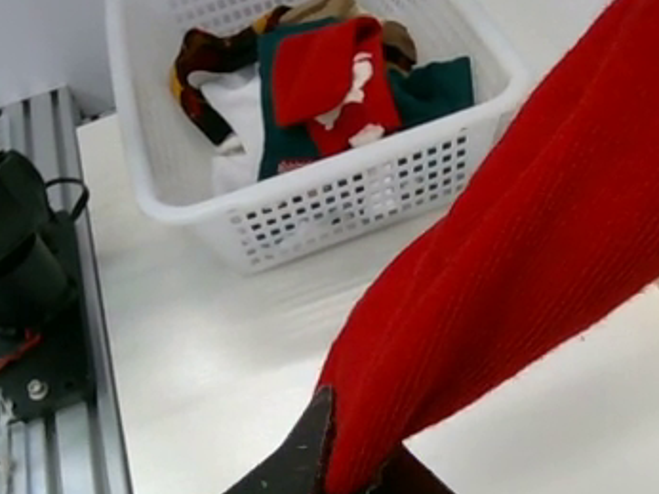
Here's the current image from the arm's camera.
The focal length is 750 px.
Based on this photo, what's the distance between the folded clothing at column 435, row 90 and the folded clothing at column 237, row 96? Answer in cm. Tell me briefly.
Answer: ~17.7 centimetres
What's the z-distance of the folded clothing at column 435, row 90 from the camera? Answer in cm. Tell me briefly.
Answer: Looks like 55.3 centimetres.
